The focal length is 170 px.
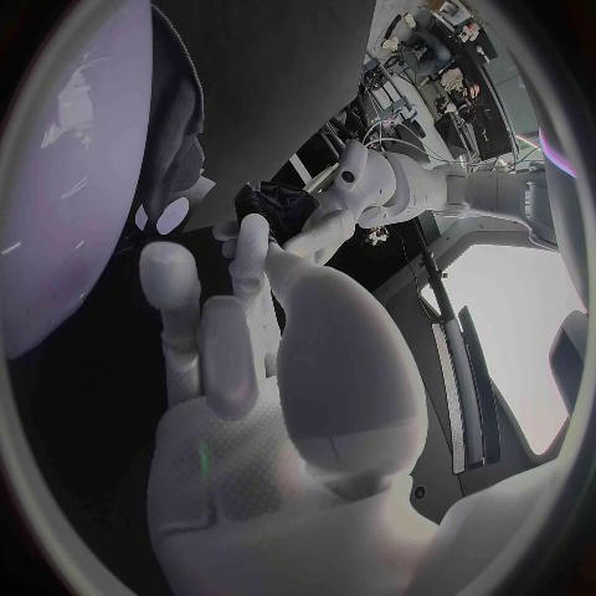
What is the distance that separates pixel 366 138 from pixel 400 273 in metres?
2.840

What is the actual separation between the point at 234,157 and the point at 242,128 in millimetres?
65

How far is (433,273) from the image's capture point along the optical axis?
19.12 inches

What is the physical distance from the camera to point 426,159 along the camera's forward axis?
918 mm

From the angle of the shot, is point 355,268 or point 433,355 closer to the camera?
point 433,355

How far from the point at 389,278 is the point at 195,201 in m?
3.329

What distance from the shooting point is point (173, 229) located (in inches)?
12.32

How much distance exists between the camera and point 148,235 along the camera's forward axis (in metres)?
0.249

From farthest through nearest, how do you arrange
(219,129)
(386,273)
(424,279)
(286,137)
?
(386,273) > (424,279) > (286,137) > (219,129)

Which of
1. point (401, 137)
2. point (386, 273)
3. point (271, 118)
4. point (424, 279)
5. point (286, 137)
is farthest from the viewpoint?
point (386, 273)

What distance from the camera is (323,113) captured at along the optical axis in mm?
368

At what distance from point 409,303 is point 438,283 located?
6.686ft

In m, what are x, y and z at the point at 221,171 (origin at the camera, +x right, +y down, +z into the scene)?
(-0.159, -0.222, 0.309)

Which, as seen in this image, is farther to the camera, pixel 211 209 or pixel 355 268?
pixel 355 268

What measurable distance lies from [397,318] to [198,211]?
2485mm

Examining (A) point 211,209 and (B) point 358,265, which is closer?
(A) point 211,209

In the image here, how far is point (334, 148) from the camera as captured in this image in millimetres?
1294

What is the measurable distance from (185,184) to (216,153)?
0.288ft

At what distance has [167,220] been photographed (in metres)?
0.273

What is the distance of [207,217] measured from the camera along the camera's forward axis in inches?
16.54

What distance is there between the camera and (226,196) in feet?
1.357

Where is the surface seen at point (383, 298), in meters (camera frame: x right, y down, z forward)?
(1.550, 0.018, 2.660)

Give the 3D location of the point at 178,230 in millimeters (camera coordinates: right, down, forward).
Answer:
(-280, -130, 335)
